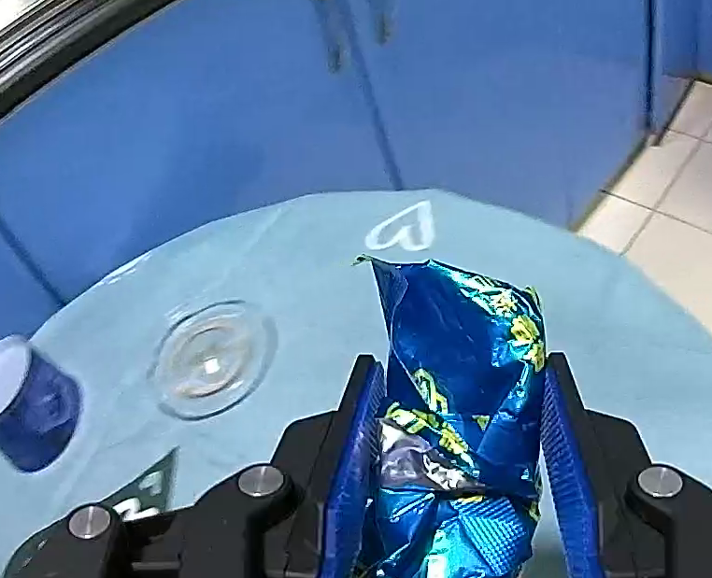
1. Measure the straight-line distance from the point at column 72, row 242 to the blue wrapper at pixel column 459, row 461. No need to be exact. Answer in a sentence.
Taking depth into account, the point at column 72, row 242 and the blue wrapper at pixel column 459, row 461 are 43 cm apart.
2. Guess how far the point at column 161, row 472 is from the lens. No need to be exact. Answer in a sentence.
The z-distance from the camera to the point at column 161, row 472 is 30 cm.
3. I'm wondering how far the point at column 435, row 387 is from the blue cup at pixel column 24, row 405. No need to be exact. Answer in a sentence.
The vector from the blue cup at pixel column 24, row 405 to the point at column 435, row 387 has a length of 30 cm.
